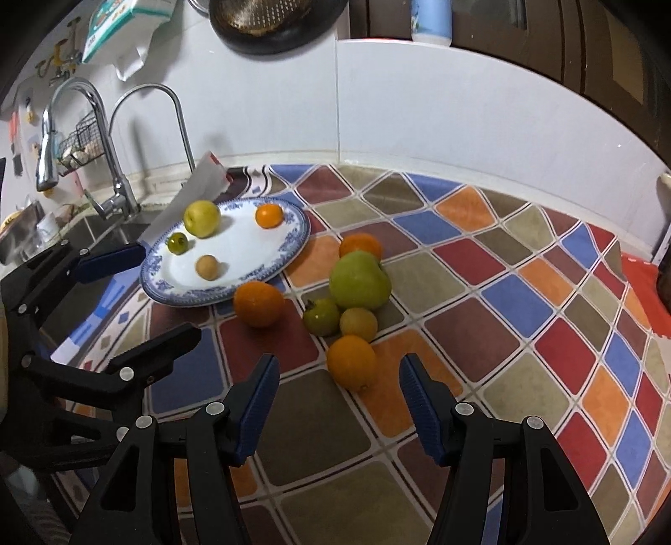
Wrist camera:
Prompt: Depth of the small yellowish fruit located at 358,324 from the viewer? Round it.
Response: Roughly 7 inches.

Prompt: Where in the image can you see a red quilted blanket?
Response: Not in frame.

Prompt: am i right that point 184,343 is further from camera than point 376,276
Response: No.

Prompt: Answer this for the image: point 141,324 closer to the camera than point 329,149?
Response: Yes.

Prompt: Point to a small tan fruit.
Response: 208,267

